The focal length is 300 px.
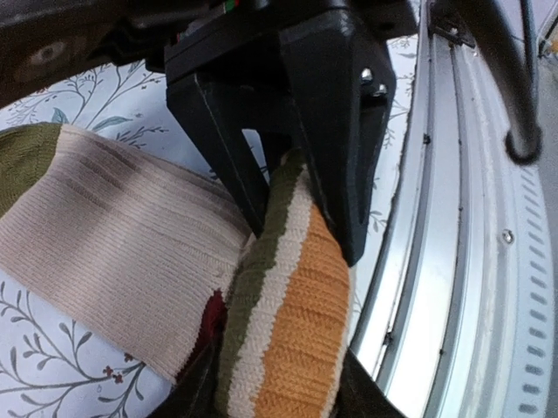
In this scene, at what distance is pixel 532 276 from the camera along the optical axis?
0.429ft

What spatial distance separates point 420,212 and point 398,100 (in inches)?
3.88

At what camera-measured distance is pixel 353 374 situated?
0.07m

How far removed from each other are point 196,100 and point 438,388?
15.1cm

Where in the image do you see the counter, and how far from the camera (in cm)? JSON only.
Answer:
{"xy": [43, 358], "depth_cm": 8.8}

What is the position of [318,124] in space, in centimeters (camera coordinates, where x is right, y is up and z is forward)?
(1.1, 2.1, 7.6)

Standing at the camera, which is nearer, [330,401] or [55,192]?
[330,401]

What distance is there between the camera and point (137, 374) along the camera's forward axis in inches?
3.68

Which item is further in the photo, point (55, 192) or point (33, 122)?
point (33, 122)

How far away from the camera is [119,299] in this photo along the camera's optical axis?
10.4 cm

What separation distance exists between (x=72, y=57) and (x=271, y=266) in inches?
2.80

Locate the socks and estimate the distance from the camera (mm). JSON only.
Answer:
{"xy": [113, 261], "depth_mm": 111}

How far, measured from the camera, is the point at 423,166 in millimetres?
168

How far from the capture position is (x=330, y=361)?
0.218ft

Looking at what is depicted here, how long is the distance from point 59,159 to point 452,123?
265 mm

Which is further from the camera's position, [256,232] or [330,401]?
[256,232]

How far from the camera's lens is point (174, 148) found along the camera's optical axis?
0.502 ft

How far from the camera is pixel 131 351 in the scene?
97mm

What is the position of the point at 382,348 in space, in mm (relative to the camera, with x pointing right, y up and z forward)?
(45, -61, 111)
